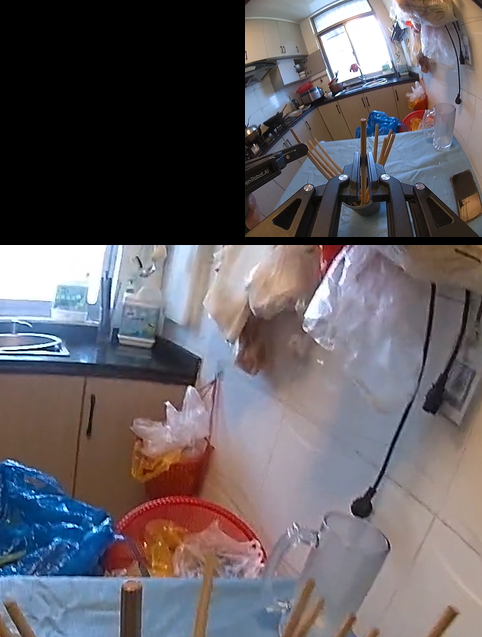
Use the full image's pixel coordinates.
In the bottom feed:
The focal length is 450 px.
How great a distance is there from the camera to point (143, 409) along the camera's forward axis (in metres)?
1.374

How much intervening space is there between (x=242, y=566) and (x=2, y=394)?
2.771ft

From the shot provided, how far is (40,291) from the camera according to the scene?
65.09 inches

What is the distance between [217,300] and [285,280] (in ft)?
0.971

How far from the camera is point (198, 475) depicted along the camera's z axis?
126.6cm

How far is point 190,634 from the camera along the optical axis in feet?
1.453

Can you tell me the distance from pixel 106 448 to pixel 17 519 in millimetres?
637

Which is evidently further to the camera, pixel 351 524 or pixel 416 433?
pixel 416 433

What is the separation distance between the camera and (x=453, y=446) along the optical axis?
0.587 meters

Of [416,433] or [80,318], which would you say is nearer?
[416,433]

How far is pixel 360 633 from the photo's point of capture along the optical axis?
68.5 centimetres

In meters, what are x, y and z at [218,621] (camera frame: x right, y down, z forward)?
(-0.021, 0.201, 0.474)

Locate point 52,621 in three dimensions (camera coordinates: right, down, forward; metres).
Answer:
(-0.188, 0.179, 0.395)

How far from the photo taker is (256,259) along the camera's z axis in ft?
3.115

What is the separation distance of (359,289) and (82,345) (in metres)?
1.154

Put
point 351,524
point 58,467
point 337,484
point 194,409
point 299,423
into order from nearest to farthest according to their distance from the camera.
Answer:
point 351,524 → point 337,484 → point 299,423 → point 194,409 → point 58,467

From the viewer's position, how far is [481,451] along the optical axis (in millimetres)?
542

